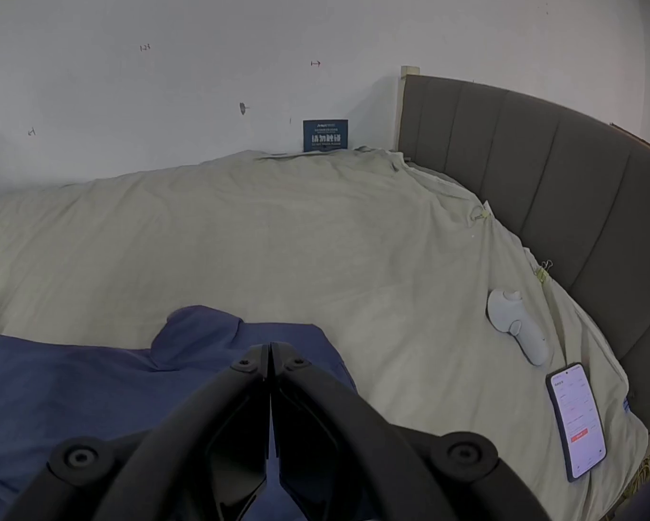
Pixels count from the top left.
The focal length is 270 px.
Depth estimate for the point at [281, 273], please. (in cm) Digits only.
41.1
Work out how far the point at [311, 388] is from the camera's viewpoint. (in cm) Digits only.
7.6
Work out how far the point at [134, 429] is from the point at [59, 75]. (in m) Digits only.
1.220
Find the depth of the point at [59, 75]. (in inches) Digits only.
19.3
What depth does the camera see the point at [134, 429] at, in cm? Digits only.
20.6
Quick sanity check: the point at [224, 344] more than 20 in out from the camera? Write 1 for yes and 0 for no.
0
